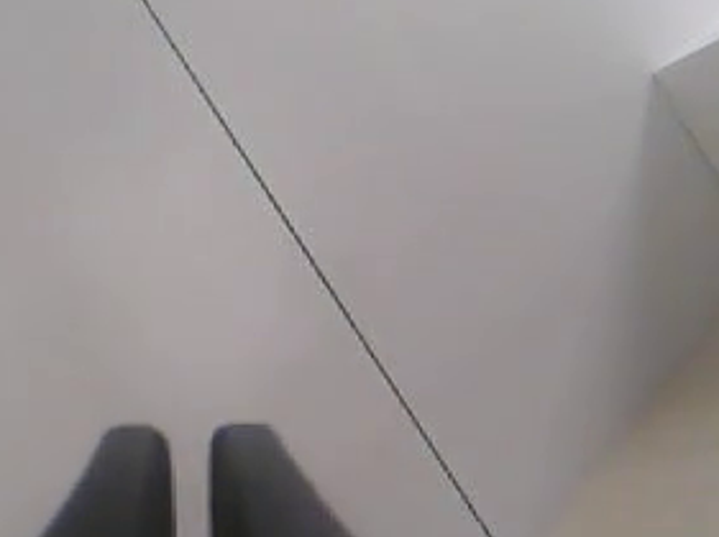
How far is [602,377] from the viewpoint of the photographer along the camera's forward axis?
1175 mm

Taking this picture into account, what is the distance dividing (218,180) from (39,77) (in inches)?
6.07

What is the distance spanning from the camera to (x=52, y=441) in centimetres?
76.3

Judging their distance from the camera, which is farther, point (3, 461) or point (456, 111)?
point (456, 111)

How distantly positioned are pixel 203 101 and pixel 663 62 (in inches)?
24.67

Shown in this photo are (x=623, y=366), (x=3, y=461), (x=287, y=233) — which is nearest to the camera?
(x=3, y=461)

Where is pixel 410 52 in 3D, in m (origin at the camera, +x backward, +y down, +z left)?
(-1.096, -0.187, -0.044)

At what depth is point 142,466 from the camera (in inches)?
4.02

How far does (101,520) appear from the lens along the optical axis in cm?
9.8

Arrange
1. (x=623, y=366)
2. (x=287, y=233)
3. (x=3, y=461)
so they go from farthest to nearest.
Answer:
(x=623, y=366), (x=287, y=233), (x=3, y=461)

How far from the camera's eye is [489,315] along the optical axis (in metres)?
1.088

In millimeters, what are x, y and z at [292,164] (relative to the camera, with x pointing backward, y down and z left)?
(-967, -80, 51)

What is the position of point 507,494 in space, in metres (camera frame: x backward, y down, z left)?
(-1.056, 0.182, -0.117)

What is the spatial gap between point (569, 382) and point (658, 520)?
0.165m

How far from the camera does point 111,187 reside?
0.840 metres

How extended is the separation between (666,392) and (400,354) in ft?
1.115

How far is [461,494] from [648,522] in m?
0.143

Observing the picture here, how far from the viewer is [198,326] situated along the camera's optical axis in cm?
86.3

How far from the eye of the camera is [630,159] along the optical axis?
1286 millimetres

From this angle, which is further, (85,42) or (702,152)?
(702,152)

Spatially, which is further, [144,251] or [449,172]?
[449,172]

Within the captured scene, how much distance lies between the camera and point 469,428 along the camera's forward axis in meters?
1.043

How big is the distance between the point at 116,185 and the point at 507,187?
420 mm
